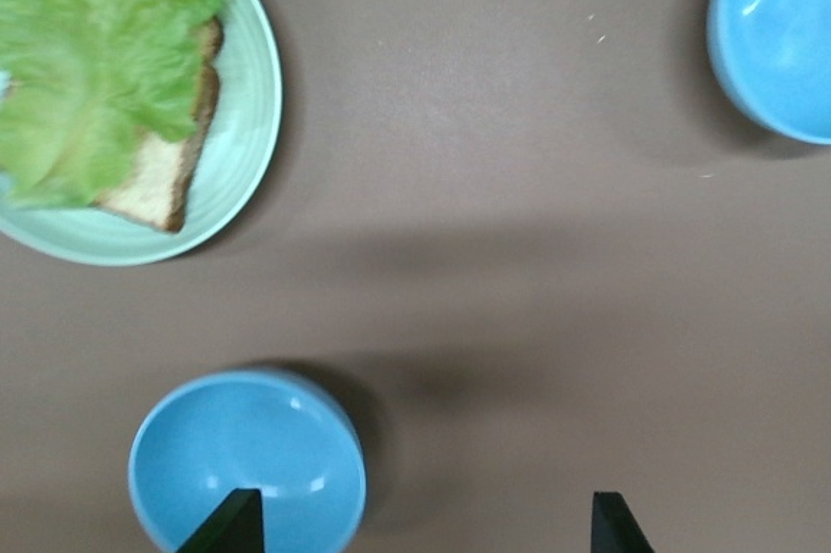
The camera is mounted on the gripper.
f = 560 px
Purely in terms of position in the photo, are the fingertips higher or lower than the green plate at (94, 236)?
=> lower
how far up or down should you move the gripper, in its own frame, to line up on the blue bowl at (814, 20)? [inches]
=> up 8.0 inches
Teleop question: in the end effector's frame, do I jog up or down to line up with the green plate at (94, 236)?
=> up
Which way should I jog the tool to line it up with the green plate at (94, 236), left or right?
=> left
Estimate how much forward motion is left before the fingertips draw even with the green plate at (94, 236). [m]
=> about 0.167 metres
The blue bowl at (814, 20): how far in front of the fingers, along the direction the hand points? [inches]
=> about 6.7 inches
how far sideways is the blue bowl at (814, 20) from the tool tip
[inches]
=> right 8.3 inches
